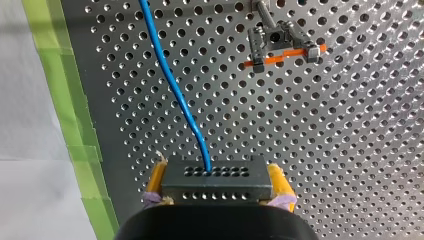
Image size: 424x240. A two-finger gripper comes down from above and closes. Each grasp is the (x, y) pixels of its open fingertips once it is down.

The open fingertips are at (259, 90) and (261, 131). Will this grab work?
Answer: No

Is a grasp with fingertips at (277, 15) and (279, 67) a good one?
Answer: Yes

